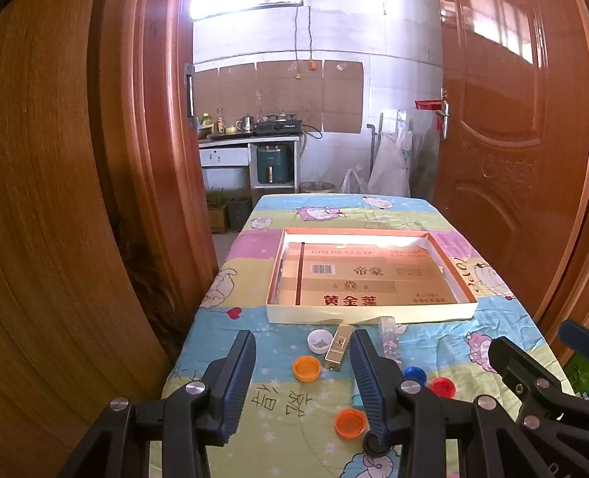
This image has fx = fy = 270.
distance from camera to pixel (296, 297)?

Somewhere near 37.4 cm.

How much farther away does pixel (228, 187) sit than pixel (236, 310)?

Roughly 181.5 cm.

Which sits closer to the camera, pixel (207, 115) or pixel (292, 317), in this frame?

That's pixel (292, 317).

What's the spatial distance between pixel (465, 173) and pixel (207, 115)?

Around 207.1 cm.

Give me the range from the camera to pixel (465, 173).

I'd say 88.5 cm.

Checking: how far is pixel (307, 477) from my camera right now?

It's roughly 15.7 cm from the lens.

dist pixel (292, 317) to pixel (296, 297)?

Just about 4.8 cm.

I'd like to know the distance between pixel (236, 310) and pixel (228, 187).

Close to 195.5 cm.

